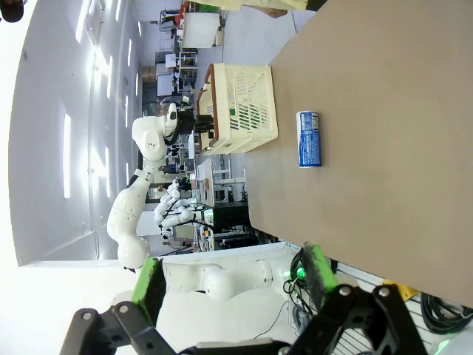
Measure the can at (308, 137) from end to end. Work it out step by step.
Actual span ~ 13.0 cm
Opposite edges: (307, 111), (310, 166)
Span in pixels = sqrt((310 - 307)**2 + (166 - 111)**2) = 55 px
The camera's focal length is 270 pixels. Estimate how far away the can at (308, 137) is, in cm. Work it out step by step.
Depth = focal length * actual span / span in pixels = 270 * 13.0 / 55 = 63.8 cm
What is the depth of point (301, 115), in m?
0.598
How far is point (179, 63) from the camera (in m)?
5.265
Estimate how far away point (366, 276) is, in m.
0.649
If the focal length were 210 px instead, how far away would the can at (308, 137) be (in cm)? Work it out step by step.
Depth = focal length * actual span / span in pixels = 210 * 13.0 / 55 = 49.6 cm
